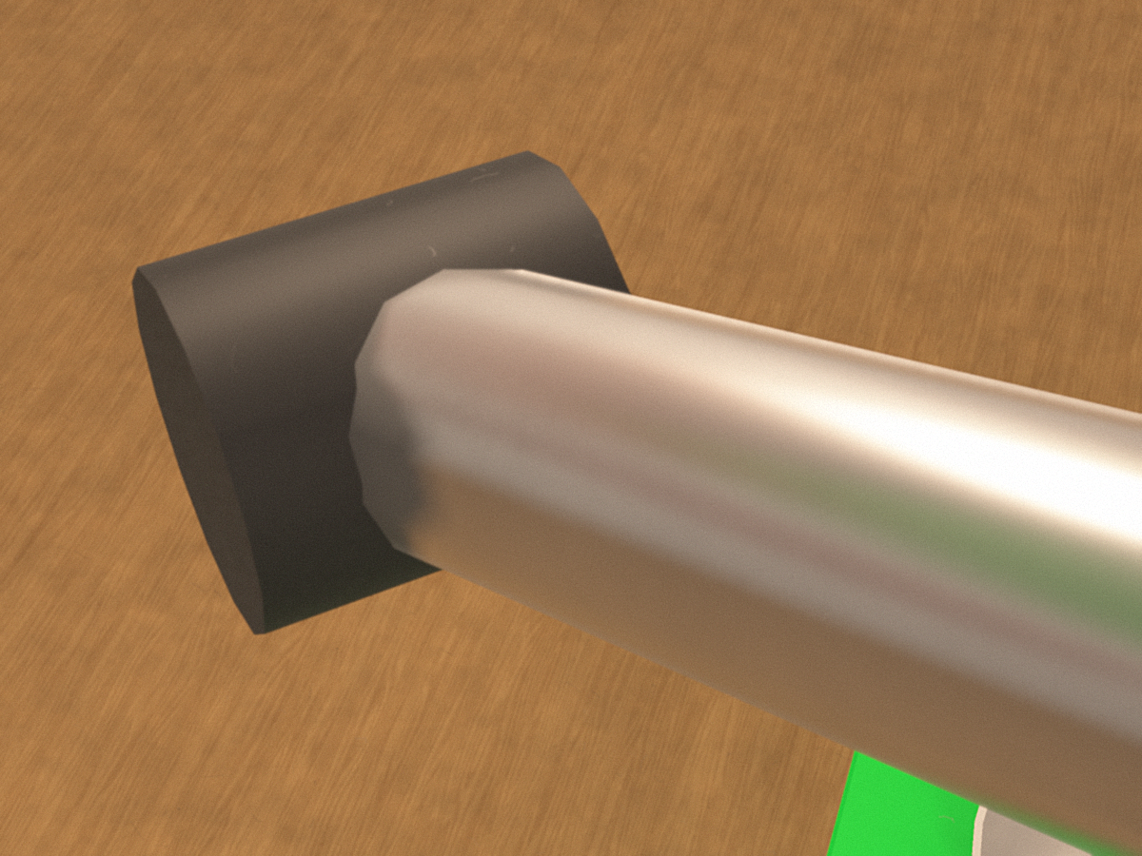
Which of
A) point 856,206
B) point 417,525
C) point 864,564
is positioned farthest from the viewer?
point 856,206

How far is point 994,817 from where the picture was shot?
30.57 inches

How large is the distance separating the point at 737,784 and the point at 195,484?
54.06 inches

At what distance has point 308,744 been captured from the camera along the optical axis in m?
1.79

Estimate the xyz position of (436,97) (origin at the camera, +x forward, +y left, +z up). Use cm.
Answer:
(241.7, 16.3, 40.0)

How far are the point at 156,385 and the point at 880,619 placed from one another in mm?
216

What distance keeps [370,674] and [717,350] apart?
1536mm

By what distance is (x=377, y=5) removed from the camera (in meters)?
2.54

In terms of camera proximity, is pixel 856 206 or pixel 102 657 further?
pixel 856 206

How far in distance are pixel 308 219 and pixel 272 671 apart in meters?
1.46

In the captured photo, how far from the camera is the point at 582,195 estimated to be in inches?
90.38

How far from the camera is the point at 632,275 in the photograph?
2.21m

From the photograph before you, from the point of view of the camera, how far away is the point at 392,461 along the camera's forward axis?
0.38m

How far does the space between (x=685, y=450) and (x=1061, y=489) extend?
0.07 m

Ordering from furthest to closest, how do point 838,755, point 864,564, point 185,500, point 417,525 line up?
point 185,500, point 838,755, point 417,525, point 864,564

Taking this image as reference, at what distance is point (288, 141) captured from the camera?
7.743 feet

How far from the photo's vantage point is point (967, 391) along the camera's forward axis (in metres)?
0.30

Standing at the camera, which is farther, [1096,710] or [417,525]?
[417,525]

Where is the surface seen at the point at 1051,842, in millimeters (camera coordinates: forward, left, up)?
(806, -193, -167)

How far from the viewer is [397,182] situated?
2310 mm

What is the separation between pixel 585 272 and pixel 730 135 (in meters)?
2.00

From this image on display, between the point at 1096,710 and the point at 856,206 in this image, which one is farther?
the point at 856,206

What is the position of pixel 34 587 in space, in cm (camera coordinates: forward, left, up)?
(190.7, 51.1, -15.2)
